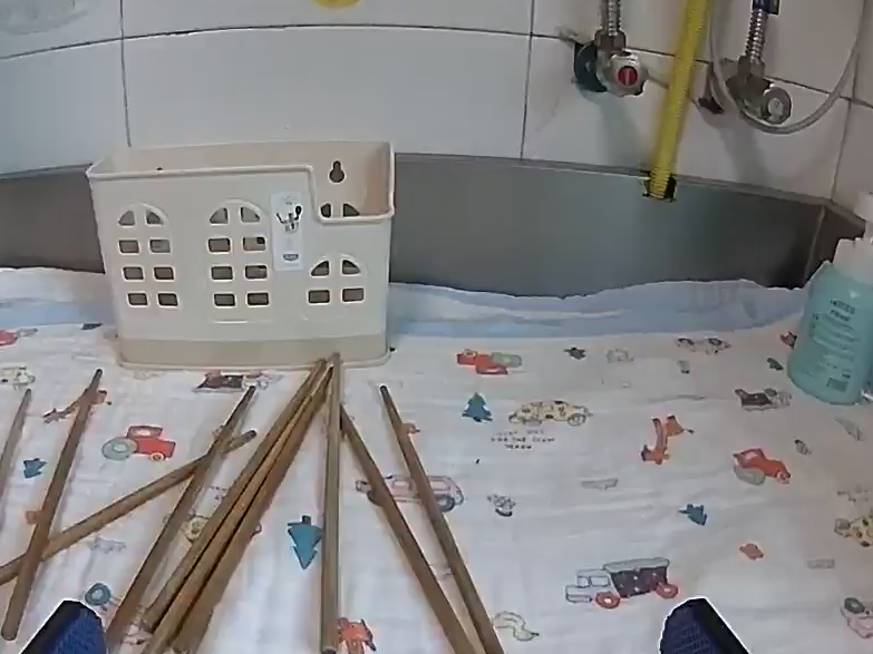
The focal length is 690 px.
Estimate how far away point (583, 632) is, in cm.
28.4
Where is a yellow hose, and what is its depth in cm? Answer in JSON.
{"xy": [691, 41], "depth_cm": 45.5}
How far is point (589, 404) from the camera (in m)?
0.432
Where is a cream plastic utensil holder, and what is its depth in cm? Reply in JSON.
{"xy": [240, 257], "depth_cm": 41.8}
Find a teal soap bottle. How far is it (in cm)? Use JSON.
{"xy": [846, 293], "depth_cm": 41.5}
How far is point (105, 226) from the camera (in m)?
0.406
